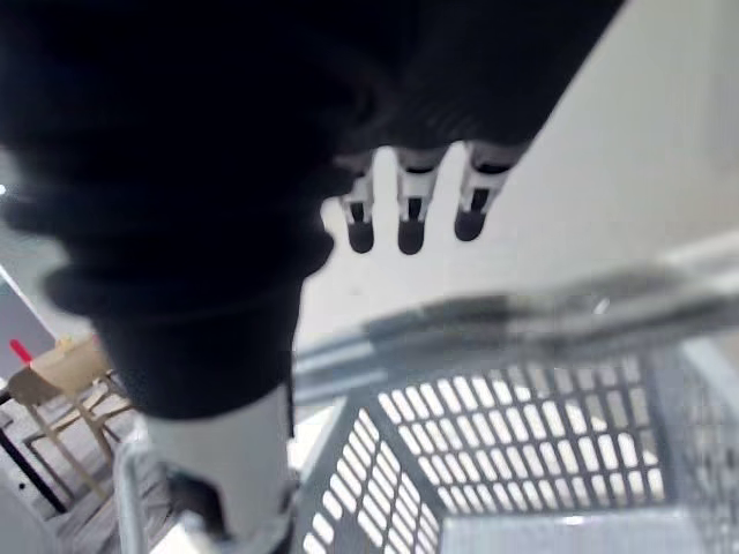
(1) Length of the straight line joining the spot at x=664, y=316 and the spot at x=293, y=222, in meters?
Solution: 0.144 meters
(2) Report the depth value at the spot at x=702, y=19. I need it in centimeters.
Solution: 30.0 centimeters
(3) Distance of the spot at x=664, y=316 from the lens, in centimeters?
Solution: 13.0 centimeters
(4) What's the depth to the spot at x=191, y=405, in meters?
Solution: 0.067 meters
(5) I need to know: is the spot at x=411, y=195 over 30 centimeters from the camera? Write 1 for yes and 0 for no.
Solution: 0
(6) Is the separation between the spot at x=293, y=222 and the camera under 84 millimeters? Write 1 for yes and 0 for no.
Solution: 1
